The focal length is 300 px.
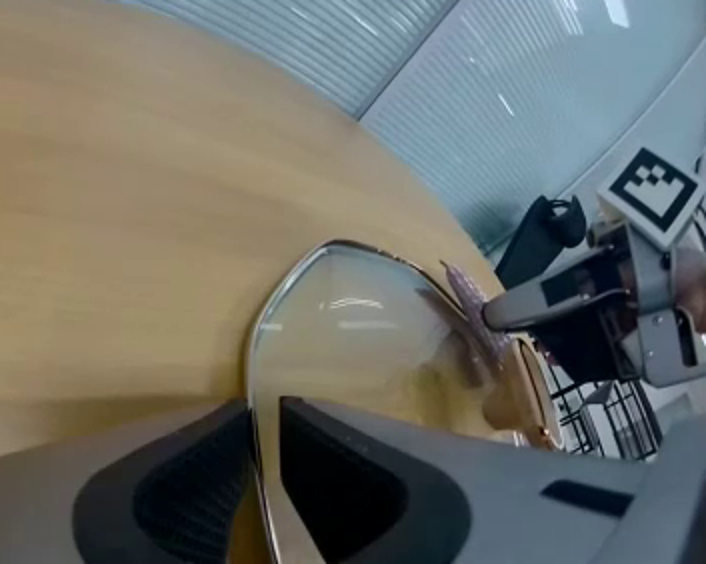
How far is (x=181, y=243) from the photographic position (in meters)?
0.133

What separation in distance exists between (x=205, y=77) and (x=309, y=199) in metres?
0.209

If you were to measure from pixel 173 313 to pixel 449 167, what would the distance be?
41.99 inches

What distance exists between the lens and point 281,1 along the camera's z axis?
1.546 ft

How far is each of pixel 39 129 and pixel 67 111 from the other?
31 millimetres

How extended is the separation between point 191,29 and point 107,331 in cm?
57.1

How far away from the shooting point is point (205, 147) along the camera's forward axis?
0.640 ft

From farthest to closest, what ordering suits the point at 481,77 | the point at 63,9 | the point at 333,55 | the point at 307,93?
the point at 481,77 → the point at 333,55 → the point at 307,93 → the point at 63,9

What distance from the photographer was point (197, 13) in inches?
16.58

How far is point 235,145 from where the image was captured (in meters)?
0.227

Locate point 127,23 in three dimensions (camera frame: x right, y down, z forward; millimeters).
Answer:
(-269, -348, 235)

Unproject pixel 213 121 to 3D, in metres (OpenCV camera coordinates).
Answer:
(-0.119, -0.147, 0.227)

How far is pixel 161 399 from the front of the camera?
0.091 meters

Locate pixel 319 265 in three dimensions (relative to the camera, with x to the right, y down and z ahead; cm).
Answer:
(-2.3, -1.2, 21.0)

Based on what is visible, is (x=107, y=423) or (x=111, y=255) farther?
(x=111, y=255)

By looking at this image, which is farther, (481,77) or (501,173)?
(501,173)

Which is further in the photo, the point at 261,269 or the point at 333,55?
the point at 333,55

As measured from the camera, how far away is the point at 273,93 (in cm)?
39.1

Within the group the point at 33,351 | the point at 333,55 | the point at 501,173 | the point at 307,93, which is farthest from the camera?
the point at 501,173

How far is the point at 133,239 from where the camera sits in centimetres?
11.3

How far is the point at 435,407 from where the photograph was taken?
213mm

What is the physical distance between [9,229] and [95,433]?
0.298 feet

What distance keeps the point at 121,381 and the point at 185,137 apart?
0.604 ft
